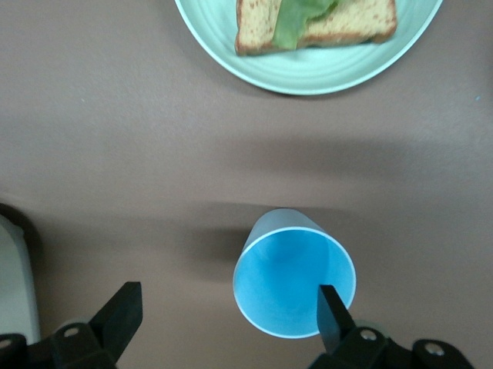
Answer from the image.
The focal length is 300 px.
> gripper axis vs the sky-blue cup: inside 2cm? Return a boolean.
false
